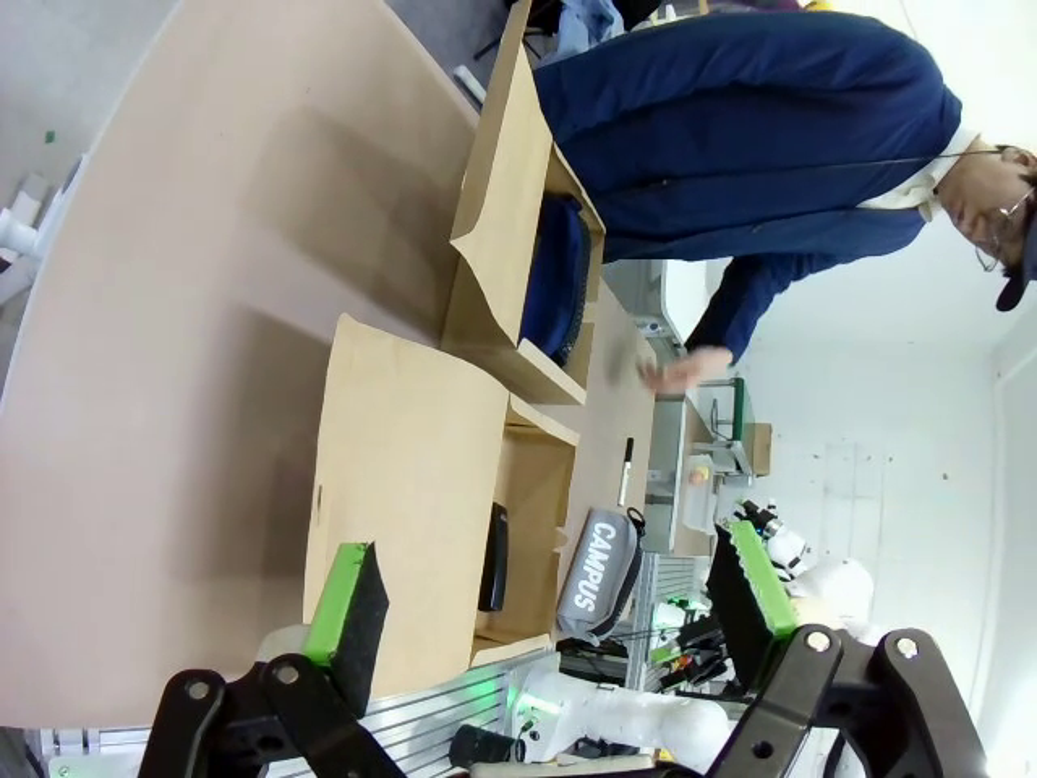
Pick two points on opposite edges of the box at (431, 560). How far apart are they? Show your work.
True span ≈ 24.3 cm
Endpoints: (415, 690), (458, 360)
Span in pixels = sqrt((458 - 415)^2 + (690 - 360)^2) = 333 px
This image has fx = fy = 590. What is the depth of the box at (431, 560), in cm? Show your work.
Distance from the camera = focal length * true span / span in pixels = 590 * 24.3 / 333 = 43.1 cm
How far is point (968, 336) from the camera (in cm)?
288.8
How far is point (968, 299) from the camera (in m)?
2.615
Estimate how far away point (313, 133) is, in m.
0.402
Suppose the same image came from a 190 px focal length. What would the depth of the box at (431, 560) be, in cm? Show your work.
Distance from the camera = focal length * true span / span in pixels = 190 * 24.3 / 333 = 13.9 cm
